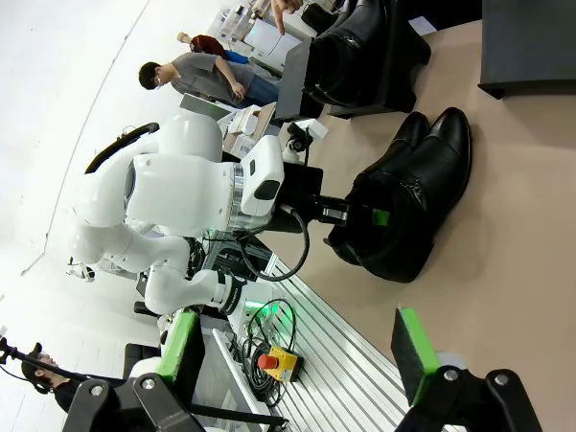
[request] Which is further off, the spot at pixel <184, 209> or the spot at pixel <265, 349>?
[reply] The spot at pixel <265, 349>.
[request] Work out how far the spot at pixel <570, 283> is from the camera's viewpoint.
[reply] 0.26 m.
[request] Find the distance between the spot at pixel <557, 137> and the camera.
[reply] 0.32 m.
